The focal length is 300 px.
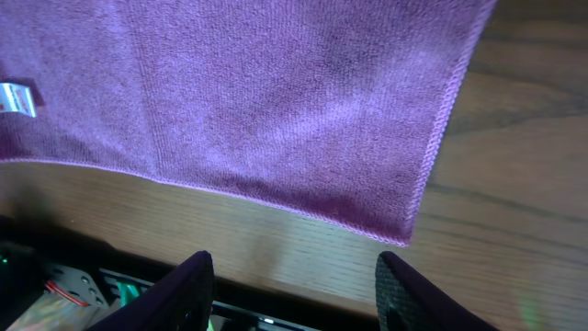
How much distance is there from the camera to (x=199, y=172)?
20.5cm

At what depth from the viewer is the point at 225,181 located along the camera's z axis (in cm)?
20.4

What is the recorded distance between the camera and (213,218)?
23.3 cm

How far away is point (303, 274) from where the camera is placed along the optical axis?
0.793 ft

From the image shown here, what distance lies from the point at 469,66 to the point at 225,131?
13.0 cm

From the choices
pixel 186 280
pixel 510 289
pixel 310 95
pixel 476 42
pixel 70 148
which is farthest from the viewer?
pixel 70 148

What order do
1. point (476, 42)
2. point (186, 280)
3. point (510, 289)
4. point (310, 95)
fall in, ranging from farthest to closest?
point (510, 289) > point (310, 95) > point (476, 42) > point (186, 280)

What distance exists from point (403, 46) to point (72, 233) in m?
0.360

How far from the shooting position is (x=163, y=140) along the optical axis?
19.8 cm

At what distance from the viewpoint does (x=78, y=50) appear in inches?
7.07

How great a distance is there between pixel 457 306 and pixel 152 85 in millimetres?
183

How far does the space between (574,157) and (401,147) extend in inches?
2.97

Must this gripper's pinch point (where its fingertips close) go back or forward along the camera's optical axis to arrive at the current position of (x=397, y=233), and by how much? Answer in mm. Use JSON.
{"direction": "forward", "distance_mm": 66}

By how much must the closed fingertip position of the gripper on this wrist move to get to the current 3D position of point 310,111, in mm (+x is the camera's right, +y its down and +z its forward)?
(11, -62, 63)

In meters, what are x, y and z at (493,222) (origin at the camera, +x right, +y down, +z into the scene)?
(0.114, 0.033, 0.167)

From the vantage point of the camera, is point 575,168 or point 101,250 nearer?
point 575,168

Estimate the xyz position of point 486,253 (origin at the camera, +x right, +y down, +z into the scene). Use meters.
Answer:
(0.119, 0.054, 0.180)

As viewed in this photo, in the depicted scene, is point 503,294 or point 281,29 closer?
point 281,29

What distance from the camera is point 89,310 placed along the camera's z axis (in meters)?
0.339

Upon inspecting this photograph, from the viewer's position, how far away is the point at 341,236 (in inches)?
8.16

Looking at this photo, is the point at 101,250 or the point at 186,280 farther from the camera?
the point at 101,250

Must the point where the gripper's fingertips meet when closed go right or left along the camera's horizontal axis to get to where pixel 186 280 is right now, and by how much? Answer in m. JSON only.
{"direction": "left", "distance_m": 0.030}

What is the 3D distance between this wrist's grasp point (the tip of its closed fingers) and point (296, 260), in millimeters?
146

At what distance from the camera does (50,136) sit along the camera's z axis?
0.225 meters

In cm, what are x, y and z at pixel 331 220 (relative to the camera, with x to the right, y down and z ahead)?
(2.3, 3.3, 17.4)

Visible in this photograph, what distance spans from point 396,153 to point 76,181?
26.4cm

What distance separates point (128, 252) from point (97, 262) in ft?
0.114
